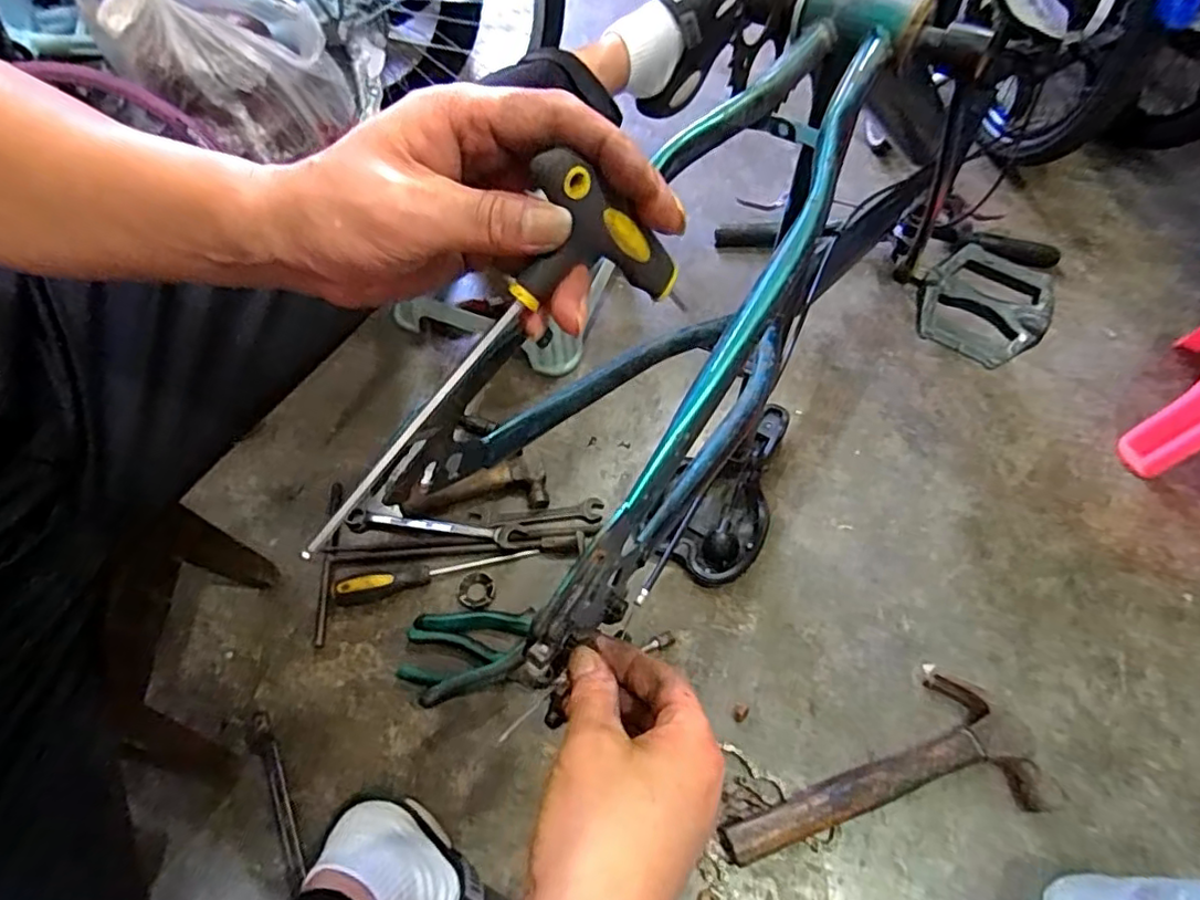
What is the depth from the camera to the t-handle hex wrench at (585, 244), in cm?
29.4
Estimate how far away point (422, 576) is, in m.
0.72
